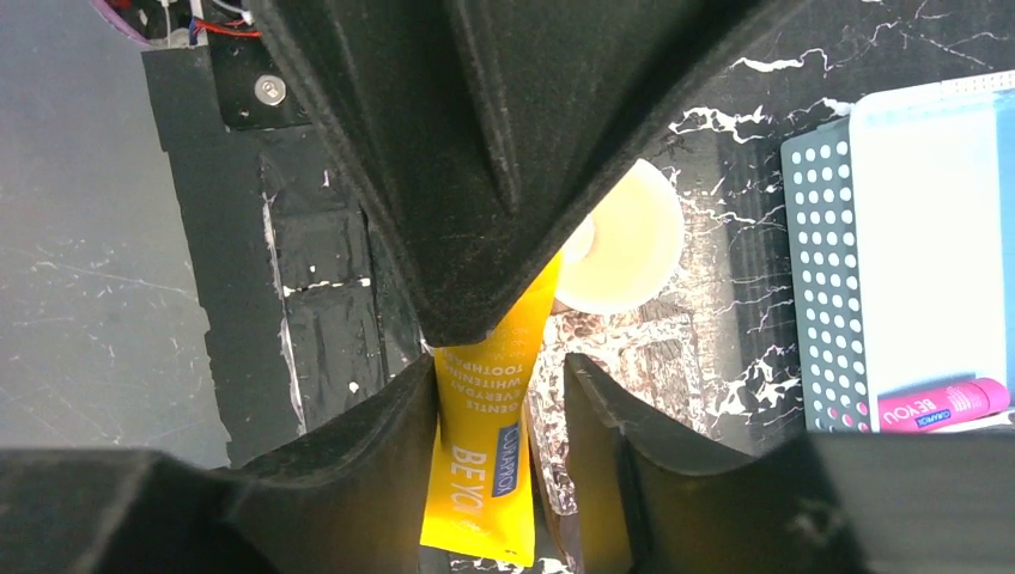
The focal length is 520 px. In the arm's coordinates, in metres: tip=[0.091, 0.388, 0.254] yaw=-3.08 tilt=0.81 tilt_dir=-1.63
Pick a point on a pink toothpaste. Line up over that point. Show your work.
Pink toothpaste: pixel (921, 411)
Where the gripper would land: (501, 358)
Offset right in the image ≈ 0.362 m
Offset up in the image ≈ -0.096 m
Image right, in the arm's axes = (cos(yaw), sin(yaw)) = (cos(-3.08), sin(-3.08)) = (-0.998, -0.062)
Image up, in the arm's axes = (-sin(yaw), cos(yaw)) = (0.062, -0.998)
Move = offset right × image right + offset up × image up = 0.362 × (-0.998, -0.062) + (-0.096) × (0.062, -0.998) = (-0.367, 0.073) m
Target = tip + move = (0.091, 0.388) + (-0.367, 0.073) = (-0.276, 0.461) m
Length of the move = √((-0.367)² + 0.073²) = 0.374 m
Lined up already (within 0.02 m)? 0.374 ≥ 0.02, so no
